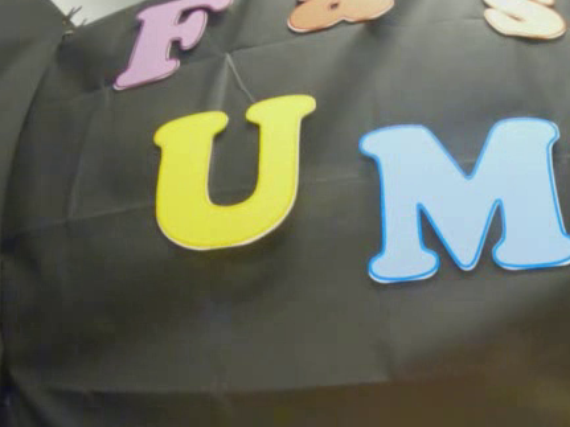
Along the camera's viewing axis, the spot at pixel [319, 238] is 82.6 centimeters out.
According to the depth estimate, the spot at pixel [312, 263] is 81.1 centimeters from the camera.
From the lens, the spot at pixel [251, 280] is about 83.3 centimeters away.
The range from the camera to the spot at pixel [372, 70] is 93.0 centimeters.
